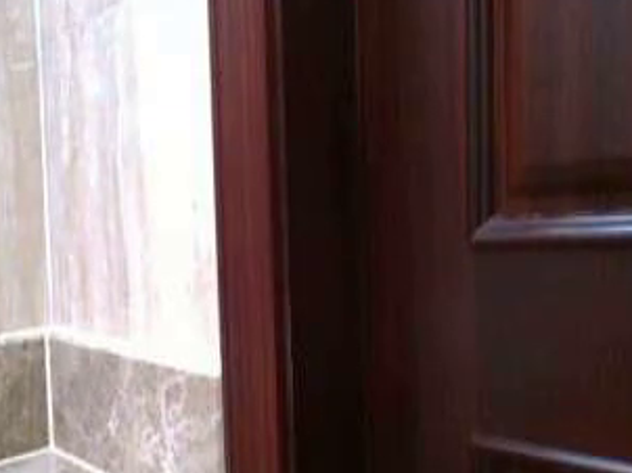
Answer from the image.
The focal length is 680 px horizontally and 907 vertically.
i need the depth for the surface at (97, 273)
80.6 cm
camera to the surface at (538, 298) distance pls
53.2 cm
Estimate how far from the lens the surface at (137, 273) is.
74.9 cm
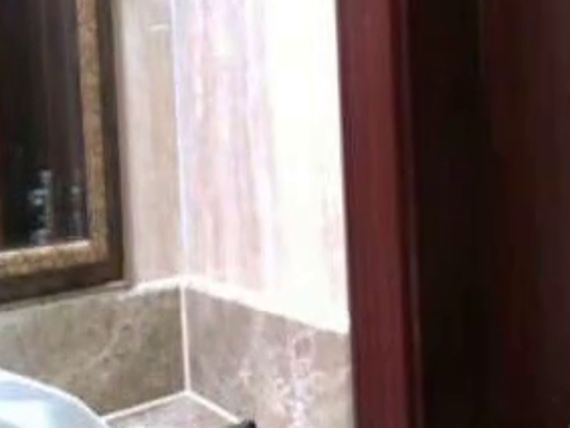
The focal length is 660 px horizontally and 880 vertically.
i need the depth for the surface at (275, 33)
72.8 cm
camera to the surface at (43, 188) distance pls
184.6 cm
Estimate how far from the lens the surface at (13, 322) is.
81.4 cm
